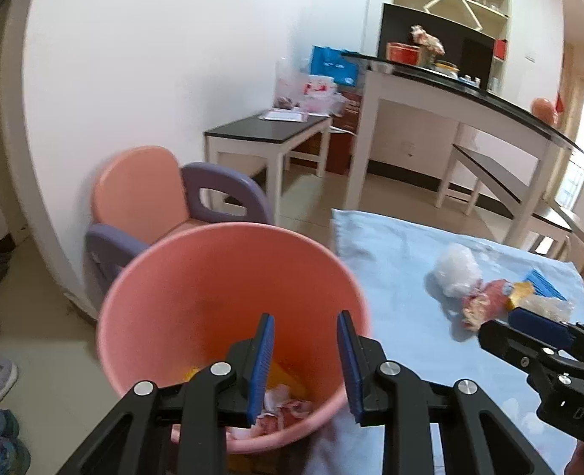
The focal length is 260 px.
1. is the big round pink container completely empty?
no, there are a few items lying at the bottom of it.
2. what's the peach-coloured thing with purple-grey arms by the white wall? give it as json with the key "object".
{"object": "chair"}
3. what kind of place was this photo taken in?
it looks like a room in a home, with white walls, a tiled floor and some tables.
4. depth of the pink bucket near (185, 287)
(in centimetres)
28.3
